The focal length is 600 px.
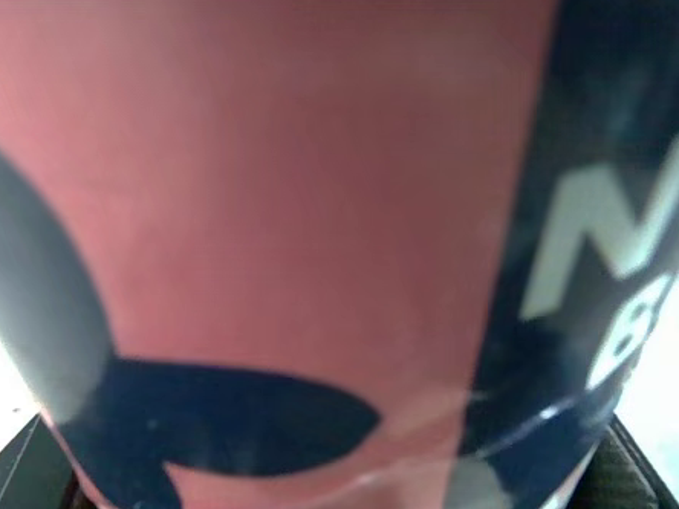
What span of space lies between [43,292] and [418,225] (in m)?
0.029

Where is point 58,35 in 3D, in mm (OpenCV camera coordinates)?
(-16, -13, 34)

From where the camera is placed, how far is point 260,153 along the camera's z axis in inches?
1.47

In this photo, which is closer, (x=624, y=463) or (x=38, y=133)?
(x=38, y=133)

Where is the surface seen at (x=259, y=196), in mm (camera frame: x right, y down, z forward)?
(-5, -4, 39)

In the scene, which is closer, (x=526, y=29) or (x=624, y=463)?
(x=526, y=29)

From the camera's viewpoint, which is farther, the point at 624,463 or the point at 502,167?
the point at 624,463

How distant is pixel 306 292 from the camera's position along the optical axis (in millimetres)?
43

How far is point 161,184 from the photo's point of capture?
39 mm

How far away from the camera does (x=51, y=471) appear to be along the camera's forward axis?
6.1cm

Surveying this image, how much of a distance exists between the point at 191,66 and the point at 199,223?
0.033 ft

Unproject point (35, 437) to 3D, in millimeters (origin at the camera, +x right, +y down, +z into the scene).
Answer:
(-35, 21, 65)

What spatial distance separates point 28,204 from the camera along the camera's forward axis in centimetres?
4.1

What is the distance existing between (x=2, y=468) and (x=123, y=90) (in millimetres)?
48

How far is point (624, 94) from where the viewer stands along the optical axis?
1.58 inches

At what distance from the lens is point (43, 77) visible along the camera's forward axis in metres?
0.036

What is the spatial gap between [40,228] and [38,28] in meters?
0.014

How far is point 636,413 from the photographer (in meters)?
0.068

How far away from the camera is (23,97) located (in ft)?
0.120

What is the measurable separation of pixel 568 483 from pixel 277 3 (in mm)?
56
